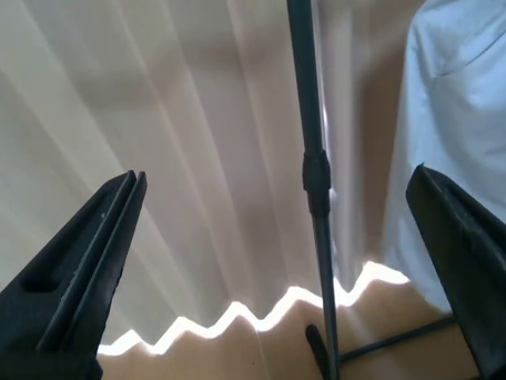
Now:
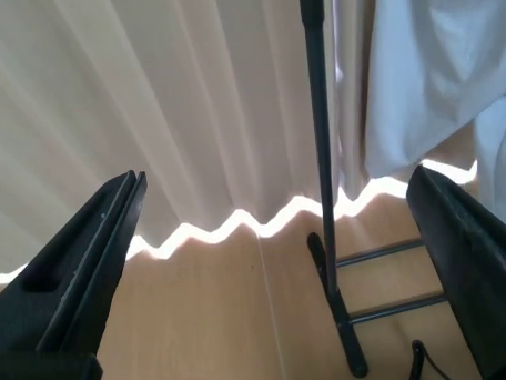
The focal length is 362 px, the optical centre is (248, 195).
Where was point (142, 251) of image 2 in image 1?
[138, 345]
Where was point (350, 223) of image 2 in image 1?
[346, 314]
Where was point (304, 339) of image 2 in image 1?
out of view
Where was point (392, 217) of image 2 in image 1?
[389, 308]
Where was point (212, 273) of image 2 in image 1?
[211, 371]
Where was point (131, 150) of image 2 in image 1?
[133, 270]
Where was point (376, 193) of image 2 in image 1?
[372, 280]
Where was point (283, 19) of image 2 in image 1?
[284, 160]
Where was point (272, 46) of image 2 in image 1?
[273, 180]
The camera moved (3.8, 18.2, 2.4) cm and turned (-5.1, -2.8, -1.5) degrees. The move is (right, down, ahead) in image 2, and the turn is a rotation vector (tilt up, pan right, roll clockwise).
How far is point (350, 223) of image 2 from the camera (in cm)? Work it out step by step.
In image 1: (346, 314)
Lens distortion: small
With the camera's turn undone = (346, 314) rotated by (5.1, 2.8, 1.5) degrees = (360, 283)
Shift in y = 283 - 223 = 60 px
Pixels from centre = 283 - 195 = 88 px
Depth = (focal length · move down - pixels from centre · move ahead) / shift = (362 · 18.2 - 88 · 2.4) / 60 = (6588.4 - 211.2) / 60 = 6377.2 / 60 = 106.3 cm
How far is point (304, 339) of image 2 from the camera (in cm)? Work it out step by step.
In image 1: out of view, so can't triangulate
Depth ≈ 87.8 cm
